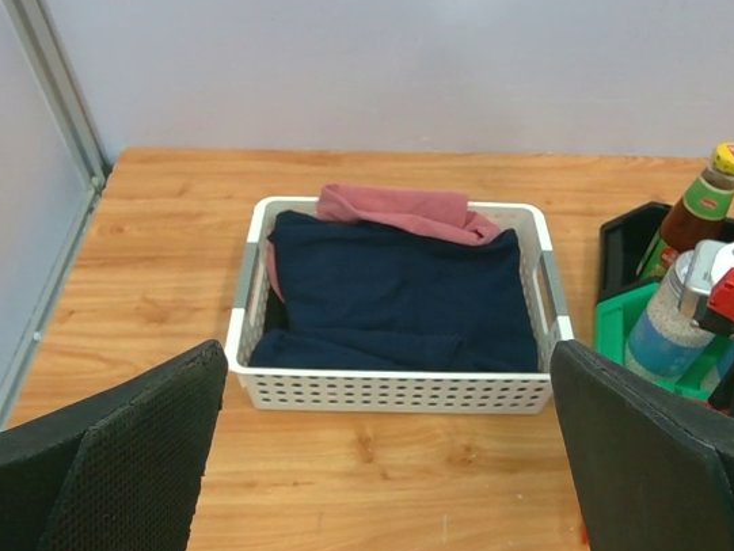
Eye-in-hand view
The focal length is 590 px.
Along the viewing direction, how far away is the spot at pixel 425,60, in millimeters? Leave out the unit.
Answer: 694
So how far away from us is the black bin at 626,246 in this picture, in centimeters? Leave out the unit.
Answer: 63.8
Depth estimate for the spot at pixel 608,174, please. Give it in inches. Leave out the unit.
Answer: 30.3
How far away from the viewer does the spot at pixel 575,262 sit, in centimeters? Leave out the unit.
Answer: 66.8
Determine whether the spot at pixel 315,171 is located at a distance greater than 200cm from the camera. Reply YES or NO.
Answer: NO.
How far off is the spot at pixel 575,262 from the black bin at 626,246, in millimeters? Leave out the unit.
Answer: 58
